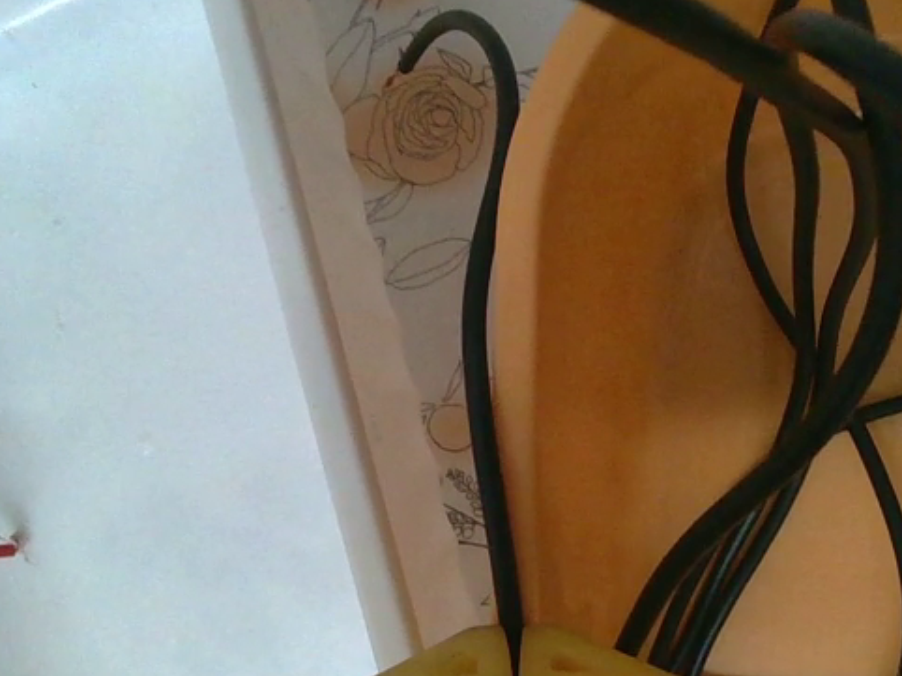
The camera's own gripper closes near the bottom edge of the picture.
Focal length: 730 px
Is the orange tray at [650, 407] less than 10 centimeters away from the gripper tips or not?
yep
